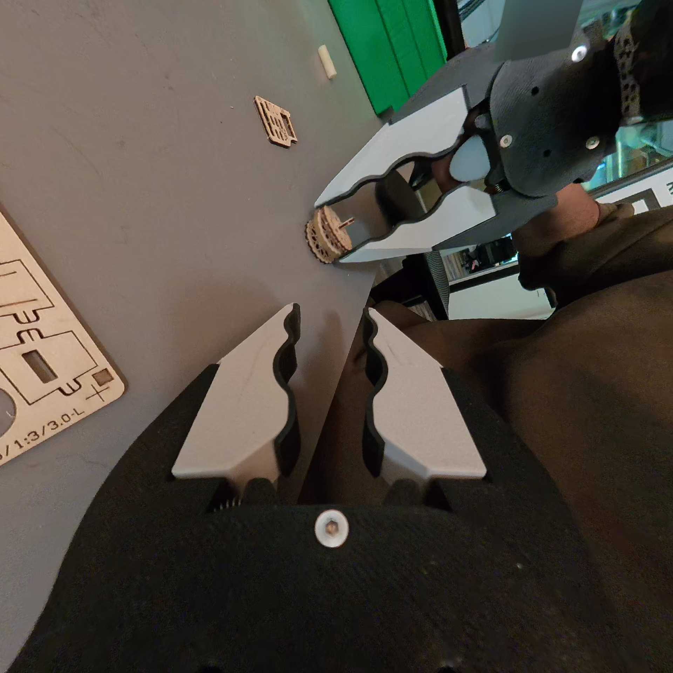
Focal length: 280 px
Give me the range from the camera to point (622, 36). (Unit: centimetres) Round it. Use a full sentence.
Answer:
In this image, the depth of point (622, 36) is roughly 12 cm.
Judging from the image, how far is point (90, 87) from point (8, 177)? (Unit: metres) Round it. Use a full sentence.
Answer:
The Euclidean distance from point (90, 87) to point (8, 177) measures 0.05 m.
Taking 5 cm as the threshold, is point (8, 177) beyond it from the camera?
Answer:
Yes
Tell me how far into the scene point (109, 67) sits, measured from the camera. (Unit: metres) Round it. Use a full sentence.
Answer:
In camera coordinates, point (109, 67) has a depth of 0.11 m.
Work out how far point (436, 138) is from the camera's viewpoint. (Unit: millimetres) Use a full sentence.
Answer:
Point (436, 138) has a depth from the camera of 162 mm.
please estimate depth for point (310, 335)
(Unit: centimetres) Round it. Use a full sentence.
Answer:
The camera is separated from point (310, 335) by 18 cm.
